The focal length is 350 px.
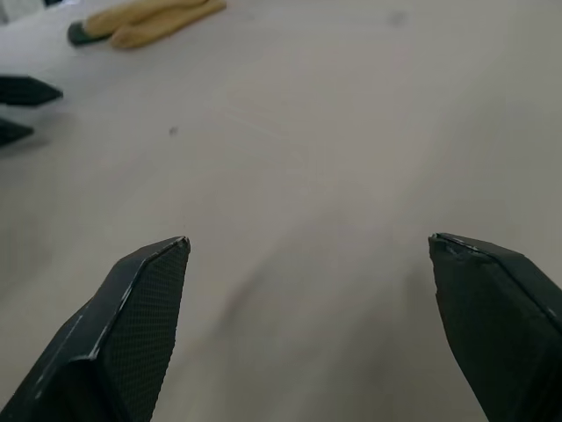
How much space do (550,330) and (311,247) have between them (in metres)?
0.097

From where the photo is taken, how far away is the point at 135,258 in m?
0.077

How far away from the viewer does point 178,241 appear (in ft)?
0.311

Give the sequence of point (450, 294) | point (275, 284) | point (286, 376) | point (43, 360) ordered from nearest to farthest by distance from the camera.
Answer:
point (43, 360) < point (450, 294) < point (286, 376) < point (275, 284)

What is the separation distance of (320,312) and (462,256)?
0.059 m

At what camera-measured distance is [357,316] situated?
0.118 metres

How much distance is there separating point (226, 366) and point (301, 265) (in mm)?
49

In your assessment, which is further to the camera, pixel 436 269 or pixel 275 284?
pixel 275 284

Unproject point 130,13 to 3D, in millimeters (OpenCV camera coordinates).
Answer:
(-179, -241, 419)

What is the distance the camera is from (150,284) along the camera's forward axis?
0.074m

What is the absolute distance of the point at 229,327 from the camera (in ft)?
0.418

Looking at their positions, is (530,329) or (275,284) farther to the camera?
(275,284)

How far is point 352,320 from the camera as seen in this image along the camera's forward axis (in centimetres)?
11.8

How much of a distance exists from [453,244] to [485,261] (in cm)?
1.4

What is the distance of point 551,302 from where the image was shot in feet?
0.196

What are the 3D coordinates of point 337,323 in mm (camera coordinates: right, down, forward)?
(21, 39, 119)

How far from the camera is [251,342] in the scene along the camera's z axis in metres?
0.121

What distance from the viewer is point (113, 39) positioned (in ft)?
1.287

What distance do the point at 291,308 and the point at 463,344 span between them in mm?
64

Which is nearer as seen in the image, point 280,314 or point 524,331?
point 524,331

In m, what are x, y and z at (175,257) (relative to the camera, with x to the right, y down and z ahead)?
(-0.027, 0.012, 0.091)

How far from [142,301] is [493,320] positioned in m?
0.070

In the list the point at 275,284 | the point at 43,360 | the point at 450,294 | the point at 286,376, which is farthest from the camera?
the point at 275,284
